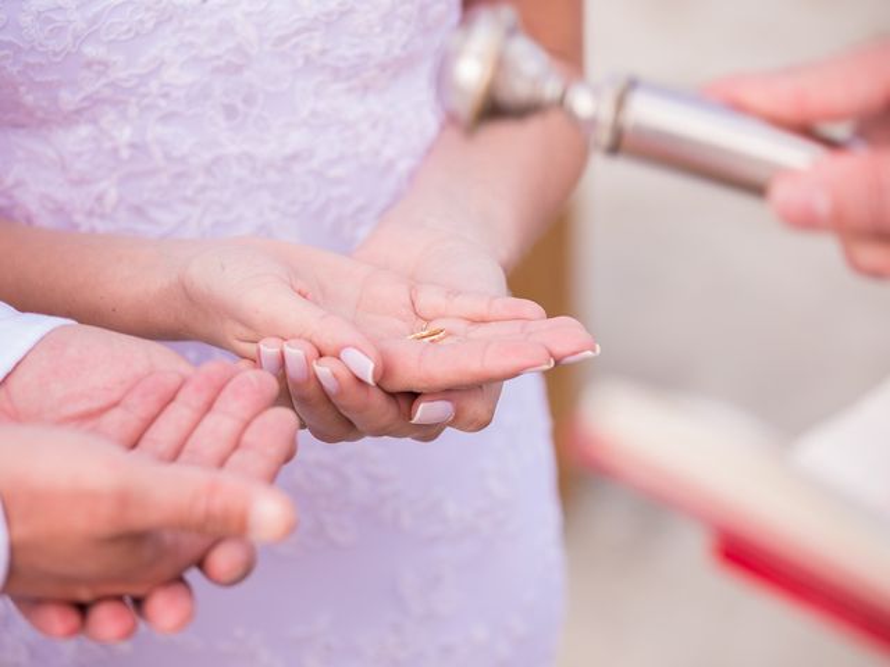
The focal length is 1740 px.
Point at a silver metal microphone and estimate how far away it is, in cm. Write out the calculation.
Location: (611, 109)
Edges: (447, 56), (811, 164)
Apparent size = sqrt((811 - 447)**2 + (164 - 56)**2) = 380 px
Real size ~ 15.0 cm
Depth = focal length * real size / apparent size = 1740 * 15.0 / 380 = 68.7 cm
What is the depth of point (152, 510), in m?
0.62
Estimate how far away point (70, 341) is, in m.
0.72
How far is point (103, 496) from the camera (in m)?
0.63
